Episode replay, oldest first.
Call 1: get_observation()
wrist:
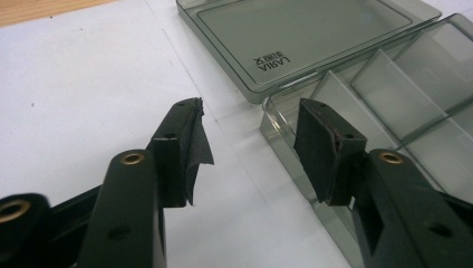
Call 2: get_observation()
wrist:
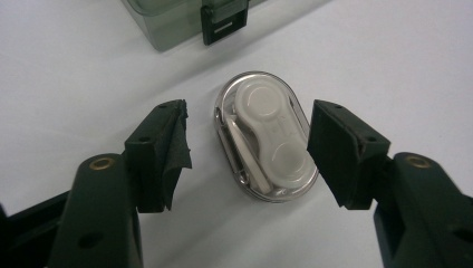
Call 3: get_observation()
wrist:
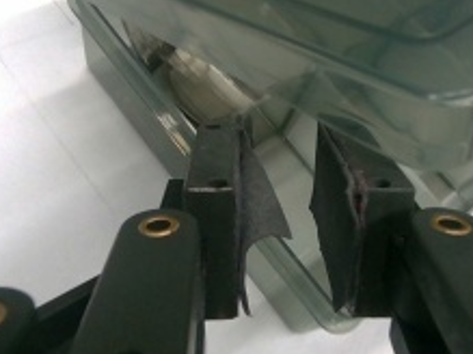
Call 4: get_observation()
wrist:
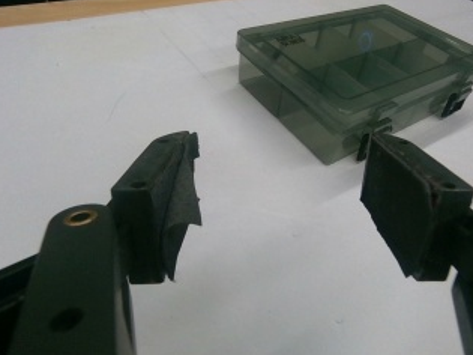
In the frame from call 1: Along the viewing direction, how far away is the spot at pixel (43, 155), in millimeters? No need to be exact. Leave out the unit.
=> 157
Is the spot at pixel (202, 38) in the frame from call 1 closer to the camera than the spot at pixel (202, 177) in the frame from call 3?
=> no
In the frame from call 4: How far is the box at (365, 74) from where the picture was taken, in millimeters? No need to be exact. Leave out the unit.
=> 279
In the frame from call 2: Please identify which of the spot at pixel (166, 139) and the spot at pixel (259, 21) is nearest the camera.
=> spot at pixel (166, 139)
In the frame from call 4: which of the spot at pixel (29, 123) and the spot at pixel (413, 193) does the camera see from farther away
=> spot at pixel (29, 123)
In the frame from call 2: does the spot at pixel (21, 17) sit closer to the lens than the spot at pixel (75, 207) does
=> no
